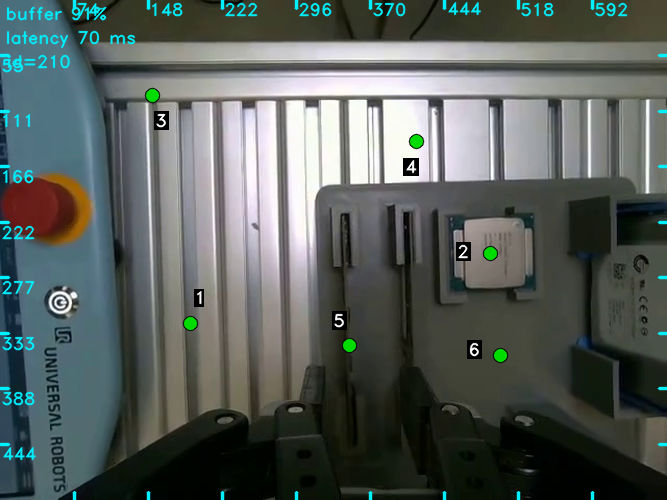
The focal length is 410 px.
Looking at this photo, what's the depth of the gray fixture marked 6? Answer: 26.1 cm.
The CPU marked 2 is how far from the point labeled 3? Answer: 23.0 cm.
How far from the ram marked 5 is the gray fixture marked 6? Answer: 9.8 cm.
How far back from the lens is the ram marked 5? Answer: 25.3 cm.
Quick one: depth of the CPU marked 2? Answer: 24.6 cm.
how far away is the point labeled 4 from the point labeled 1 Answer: 18.5 cm.
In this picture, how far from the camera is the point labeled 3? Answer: 25.5 cm.
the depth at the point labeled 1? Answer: 26.0 cm.
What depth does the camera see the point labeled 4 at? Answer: 26.3 cm.
